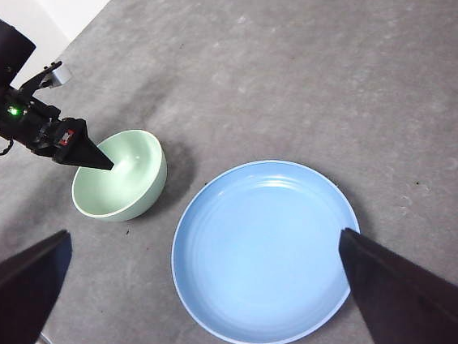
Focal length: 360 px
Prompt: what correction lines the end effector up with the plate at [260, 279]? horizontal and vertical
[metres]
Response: 0.057 to the right, then 0.186 down

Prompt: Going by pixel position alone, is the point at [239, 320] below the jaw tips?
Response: yes

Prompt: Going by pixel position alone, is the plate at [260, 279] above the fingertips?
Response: no

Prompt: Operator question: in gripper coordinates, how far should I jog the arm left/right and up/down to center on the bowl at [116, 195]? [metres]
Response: 0.127 to the left, then 0.174 down

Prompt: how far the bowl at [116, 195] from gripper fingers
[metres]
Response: 0.422

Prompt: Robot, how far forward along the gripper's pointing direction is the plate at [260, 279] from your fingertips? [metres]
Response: 0.200

